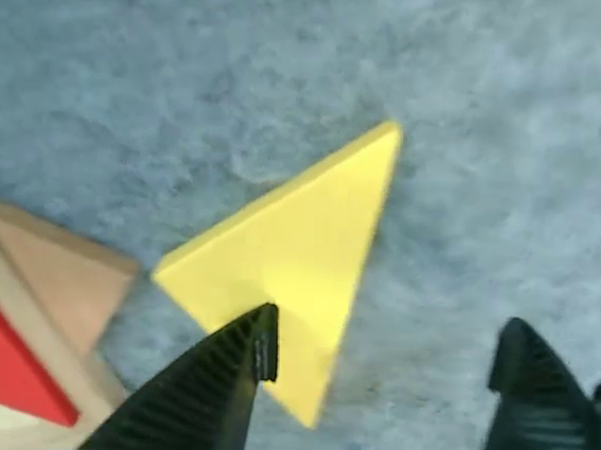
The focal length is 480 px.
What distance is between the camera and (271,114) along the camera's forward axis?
0.102 meters

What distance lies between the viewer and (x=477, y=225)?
116mm

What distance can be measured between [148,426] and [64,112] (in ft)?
0.219

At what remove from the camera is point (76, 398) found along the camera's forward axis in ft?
0.451

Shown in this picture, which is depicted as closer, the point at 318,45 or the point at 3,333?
the point at 318,45

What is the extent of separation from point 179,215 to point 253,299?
0.089 ft

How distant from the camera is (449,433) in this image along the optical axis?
15.6cm

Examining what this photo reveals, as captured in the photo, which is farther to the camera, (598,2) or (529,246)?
(529,246)

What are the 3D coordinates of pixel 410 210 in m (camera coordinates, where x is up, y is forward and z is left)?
(0.004, 0.114, -0.026)

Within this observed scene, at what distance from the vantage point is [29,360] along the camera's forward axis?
5.12 inches

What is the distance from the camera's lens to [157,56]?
9.7cm

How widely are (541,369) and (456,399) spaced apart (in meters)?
0.060

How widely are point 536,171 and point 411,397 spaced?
7.9 centimetres

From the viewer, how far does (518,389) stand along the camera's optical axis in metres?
0.090

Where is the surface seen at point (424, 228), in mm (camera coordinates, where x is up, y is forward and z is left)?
(-1, 116, -30)

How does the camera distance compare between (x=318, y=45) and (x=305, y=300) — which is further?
(x=305, y=300)

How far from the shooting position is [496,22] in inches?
3.62

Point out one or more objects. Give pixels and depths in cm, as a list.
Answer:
- yellow triangle [292, 250]: 11.0 cm
- tan wooden triangle [58, 282]: 11.6 cm
